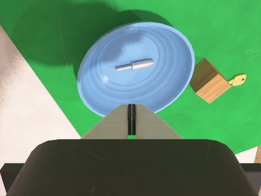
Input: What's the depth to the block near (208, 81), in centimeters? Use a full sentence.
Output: The depth of the block near (208, 81) is 27.9 centimetres.
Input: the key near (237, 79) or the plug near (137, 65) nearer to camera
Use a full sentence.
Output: Checking the key near (237, 79) against the plug near (137, 65), the one with less depth is the plug.
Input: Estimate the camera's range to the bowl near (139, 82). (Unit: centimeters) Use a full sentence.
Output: From where the picture was taken, the bowl near (139, 82) is about 29.1 centimetres away.
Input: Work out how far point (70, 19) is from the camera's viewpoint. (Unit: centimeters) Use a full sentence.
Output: Relative to the camera, point (70, 19) sits at a depth of 22.4 centimetres.
